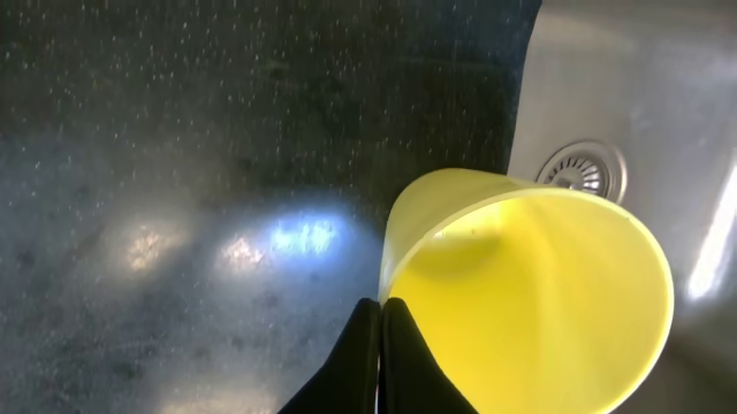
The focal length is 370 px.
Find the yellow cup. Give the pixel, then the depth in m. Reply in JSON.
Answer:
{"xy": [541, 300], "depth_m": 0.142}

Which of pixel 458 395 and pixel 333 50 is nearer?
pixel 458 395

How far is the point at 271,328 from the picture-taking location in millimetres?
177

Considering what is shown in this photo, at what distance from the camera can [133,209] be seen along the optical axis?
15.1 cm

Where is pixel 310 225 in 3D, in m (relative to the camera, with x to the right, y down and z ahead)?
(-0.022, 0.008, 0.168)

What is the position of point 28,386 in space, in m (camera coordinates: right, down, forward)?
(-0.144, 0.078, 0.160)

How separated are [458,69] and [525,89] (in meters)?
0.035

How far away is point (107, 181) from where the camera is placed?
146 millimetres

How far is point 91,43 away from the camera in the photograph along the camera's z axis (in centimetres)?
13.3

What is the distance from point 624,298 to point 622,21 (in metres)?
0.134

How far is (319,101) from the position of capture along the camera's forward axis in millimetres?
155

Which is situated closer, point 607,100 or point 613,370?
point 613,370

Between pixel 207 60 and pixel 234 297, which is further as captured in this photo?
pixel 234 297

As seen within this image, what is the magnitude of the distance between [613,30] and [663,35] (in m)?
0.028

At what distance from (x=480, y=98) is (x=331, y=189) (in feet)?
0.260

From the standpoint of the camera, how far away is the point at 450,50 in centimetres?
16.0

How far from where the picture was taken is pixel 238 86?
147mm

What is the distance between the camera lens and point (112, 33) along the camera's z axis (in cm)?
13.4
